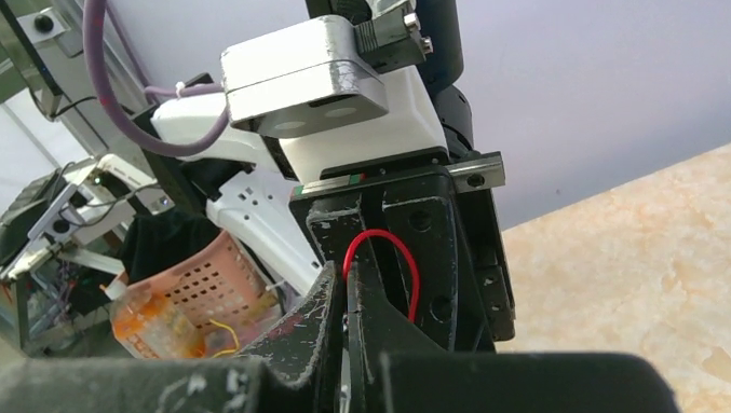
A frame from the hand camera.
The distance from the camera to point x=420, y=290 is 168 millimeters.
From where the picture was taken, point x=497, y=400 is about 32 millimeters away.
Point x=229, y=248 sits 828 millimeters from the camera.
The extra depth of point x=16, y=146 over point x=46, y=42 is 2120 millimeters.
In this image, the depth of point x=574, y=113 is roughly 687 millimeters.
The actual distance between point x=365, y=218 and point x=420, y=290 is close to 33 millimeters.
Point x=365, y=218 is at a depth of 170 millimeters.
The real-world distance between point x=16, y=146 and point x=229, y=248 is approximately 2704 millimeters.
